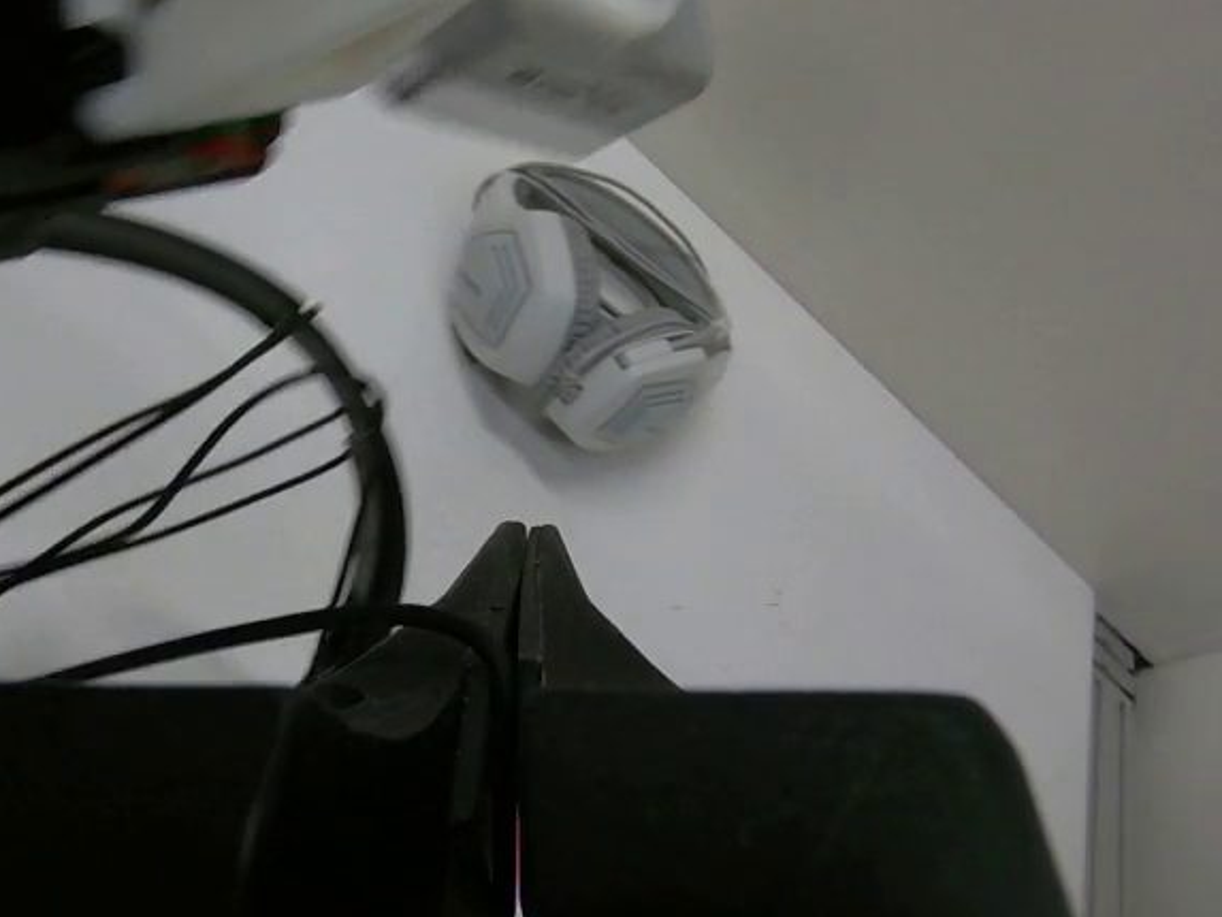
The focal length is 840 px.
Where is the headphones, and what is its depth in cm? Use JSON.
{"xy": [585, 301], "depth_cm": 45.0}
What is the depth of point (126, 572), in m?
0.35
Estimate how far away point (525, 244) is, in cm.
45.1
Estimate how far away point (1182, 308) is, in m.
0.59
